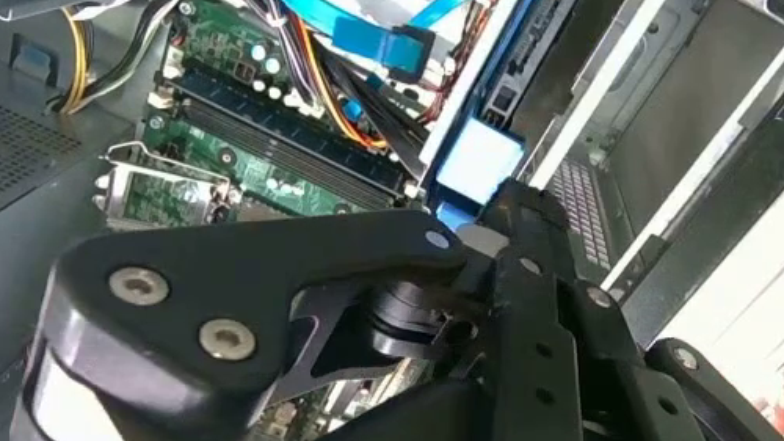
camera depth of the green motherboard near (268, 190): 0.381 m.
